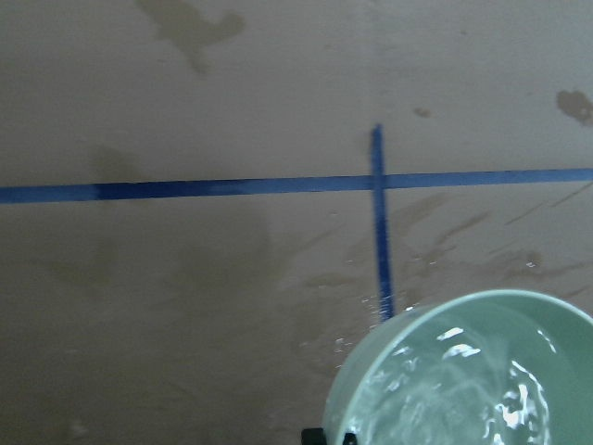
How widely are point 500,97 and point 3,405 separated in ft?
1.257

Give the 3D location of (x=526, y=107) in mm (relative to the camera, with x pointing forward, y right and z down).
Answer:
(320, 171, -88)

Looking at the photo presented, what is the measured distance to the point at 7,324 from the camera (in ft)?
0.823

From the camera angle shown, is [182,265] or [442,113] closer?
[182,265]

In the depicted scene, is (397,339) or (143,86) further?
(143,86)

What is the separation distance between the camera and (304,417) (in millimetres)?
288

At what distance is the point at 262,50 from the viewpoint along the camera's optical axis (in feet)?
0.920

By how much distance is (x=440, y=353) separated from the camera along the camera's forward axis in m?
0.191

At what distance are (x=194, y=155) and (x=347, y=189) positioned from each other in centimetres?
10.4

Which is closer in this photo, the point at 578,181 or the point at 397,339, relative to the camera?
the point at 397,339

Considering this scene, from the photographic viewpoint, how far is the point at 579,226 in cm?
33.1

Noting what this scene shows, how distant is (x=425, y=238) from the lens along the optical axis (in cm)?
30.4

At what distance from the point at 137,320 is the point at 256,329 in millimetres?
74

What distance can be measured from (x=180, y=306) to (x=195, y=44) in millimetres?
166

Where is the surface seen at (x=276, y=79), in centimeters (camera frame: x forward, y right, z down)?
(28.3, -1.3, -9.6)

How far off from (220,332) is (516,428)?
0.171m

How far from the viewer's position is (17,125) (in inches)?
9.88

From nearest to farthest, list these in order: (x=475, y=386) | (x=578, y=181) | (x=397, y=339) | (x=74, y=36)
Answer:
1. (x=397, y=339)
2. (x=475, y=386)
3. (x=74, y=36)
4. (x=578, y=181)

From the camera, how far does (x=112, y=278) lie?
0.263 meters

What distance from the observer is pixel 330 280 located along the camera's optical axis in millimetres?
291

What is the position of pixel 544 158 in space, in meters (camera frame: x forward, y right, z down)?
(0.324, 0.186, -0.050)

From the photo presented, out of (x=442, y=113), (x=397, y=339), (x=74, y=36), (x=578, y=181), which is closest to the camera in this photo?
(x=397, y=339)

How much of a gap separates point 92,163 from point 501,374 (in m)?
0.248
